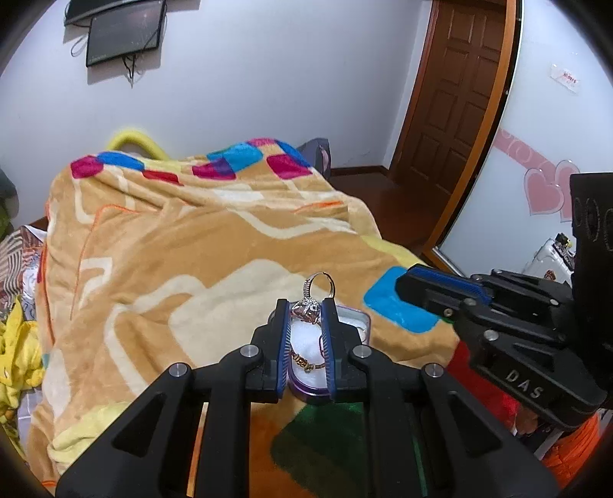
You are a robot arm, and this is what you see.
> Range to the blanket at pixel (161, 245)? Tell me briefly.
That's 26.6 centimetres.
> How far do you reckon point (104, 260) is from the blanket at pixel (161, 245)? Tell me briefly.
Somewhere around 14.6 centimetres.
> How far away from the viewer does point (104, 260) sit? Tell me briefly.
Roughly 28.1 centimetres.
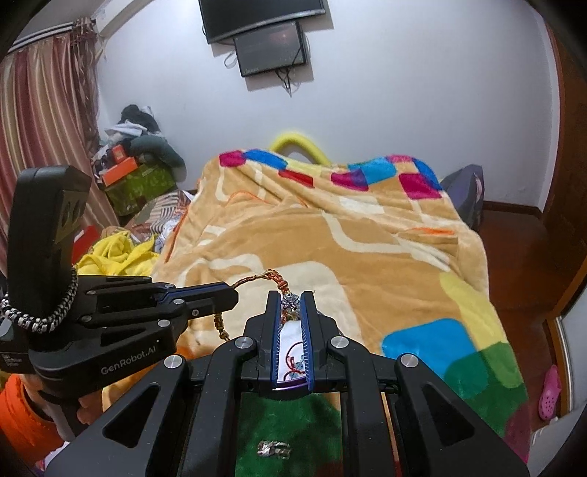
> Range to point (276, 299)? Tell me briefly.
That's 11.0 centimetres.
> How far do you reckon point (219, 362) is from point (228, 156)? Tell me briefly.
Somewhere around 70.4 centimetres.
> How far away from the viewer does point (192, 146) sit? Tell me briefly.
Roughly 150.7 centimetres.
